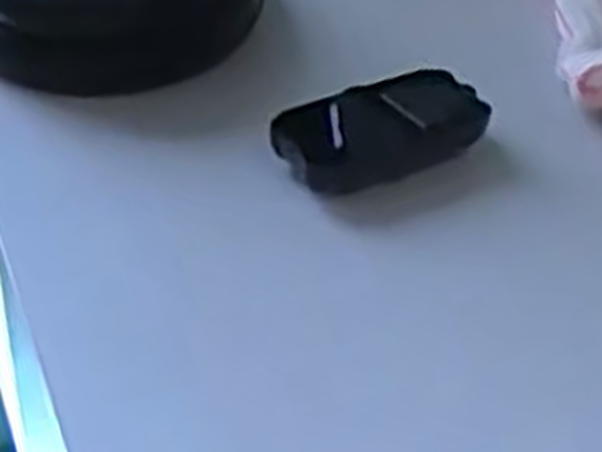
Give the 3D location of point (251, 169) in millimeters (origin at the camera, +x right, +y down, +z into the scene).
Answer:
(-25, -29, 605)

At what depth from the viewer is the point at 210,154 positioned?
61.6 centimetres

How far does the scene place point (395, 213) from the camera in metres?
0.60

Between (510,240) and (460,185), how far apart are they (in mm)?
36

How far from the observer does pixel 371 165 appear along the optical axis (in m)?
0.60

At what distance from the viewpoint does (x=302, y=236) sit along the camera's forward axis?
0.60m

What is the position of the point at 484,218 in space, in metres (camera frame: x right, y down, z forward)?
(0.092, -0.005, 0.610)

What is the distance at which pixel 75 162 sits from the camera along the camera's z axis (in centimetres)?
63.1

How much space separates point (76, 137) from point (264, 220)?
115 mm

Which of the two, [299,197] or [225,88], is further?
[225,88]

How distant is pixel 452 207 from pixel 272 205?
9.1cm

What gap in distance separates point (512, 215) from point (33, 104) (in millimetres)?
262

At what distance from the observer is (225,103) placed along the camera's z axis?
700mm

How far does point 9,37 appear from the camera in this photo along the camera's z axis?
629mm

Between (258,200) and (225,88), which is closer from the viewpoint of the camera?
(258,200)

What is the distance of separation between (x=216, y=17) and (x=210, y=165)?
4.31 inches

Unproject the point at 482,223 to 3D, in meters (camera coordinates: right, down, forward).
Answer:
(0.091, -0.002, 0.608)

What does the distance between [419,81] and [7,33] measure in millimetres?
225

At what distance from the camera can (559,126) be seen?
0.65 metres

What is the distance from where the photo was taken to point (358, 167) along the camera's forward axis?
0.60 m
